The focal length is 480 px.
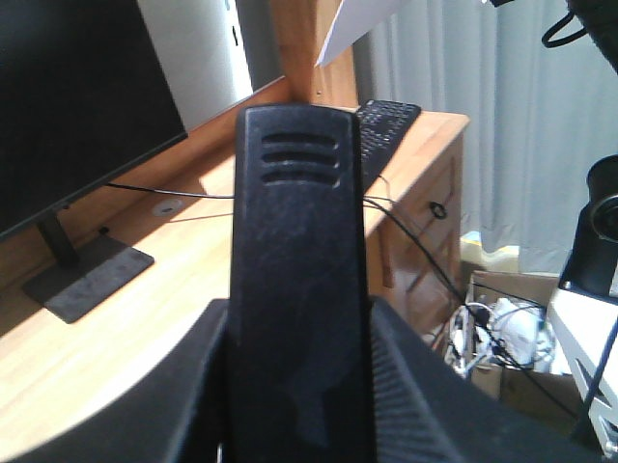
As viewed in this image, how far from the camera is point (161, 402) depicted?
0.075 m

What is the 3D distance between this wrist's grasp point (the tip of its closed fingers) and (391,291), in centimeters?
93.1

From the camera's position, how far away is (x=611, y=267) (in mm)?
518

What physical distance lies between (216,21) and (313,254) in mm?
1812

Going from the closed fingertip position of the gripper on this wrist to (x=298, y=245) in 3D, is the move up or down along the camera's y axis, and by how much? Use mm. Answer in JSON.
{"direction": "up", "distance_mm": 23}

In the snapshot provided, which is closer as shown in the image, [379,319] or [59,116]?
[379,319]

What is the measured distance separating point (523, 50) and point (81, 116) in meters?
1.187

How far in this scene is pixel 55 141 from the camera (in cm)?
73.1

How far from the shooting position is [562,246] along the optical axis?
163.3 cm

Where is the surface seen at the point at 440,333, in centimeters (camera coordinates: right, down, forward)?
(41.8, 34.9, 137.9)

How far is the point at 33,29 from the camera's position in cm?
67.8

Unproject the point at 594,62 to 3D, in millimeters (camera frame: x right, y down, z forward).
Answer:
(791, -401, 1264)

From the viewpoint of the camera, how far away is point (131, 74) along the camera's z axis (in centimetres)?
80.7

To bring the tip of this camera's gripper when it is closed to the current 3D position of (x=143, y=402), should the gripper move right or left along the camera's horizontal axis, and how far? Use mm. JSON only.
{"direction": "left", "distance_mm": 23}

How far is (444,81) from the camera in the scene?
1.537 metres

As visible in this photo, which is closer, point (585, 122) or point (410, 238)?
point (410, 238)

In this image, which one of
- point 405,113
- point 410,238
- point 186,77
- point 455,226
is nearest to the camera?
point 410,238

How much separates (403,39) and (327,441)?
5.246 ft

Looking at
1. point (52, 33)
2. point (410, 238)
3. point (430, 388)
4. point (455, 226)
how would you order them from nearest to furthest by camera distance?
point (430, 388) < point (52, 33) < point (410, 238) < point (455, 226)

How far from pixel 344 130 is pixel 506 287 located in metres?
1.545

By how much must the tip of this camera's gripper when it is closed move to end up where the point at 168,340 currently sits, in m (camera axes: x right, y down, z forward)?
(-0.183, 0.154, 0.565)

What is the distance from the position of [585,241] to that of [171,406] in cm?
57.2

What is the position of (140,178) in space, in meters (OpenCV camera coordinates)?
(-0.347, -0.076, 1.063)

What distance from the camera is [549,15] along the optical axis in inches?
49.70

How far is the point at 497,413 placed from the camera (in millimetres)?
67

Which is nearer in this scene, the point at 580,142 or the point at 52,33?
the point at 52,33

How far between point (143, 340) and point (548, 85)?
1.279 meters
